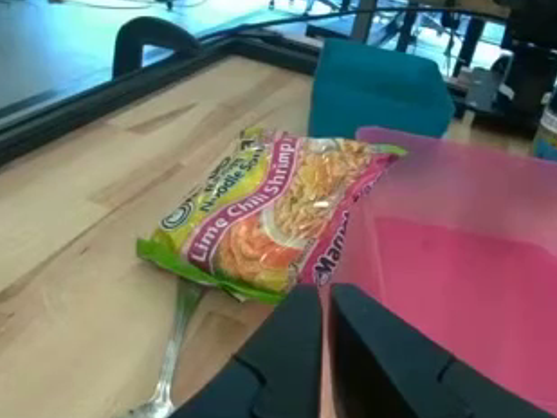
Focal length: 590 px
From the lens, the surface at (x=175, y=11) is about 3.870 m away.
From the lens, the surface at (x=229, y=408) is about 0.062 m away.
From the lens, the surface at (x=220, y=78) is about 0.675 m away.
